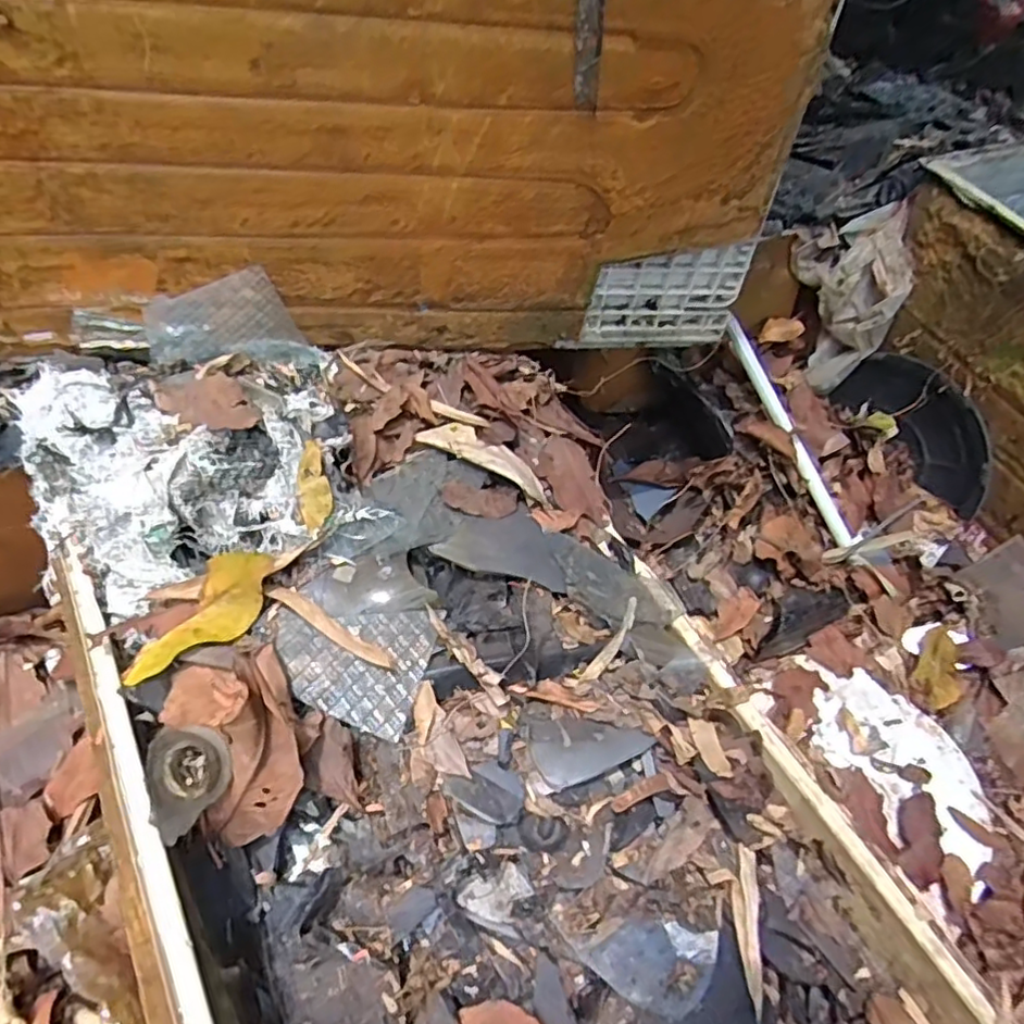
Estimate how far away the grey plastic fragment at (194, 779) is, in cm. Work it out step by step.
Edges: (170, 727), (170, 847)
True size ≈ 9.7 cm
Size in pixels = 847 − 727 = 120 px
Focal length ≈ 670 px
Distance = focal length × true size / size in pixels = 670 × 9.7 / 120 = 54.2 cm
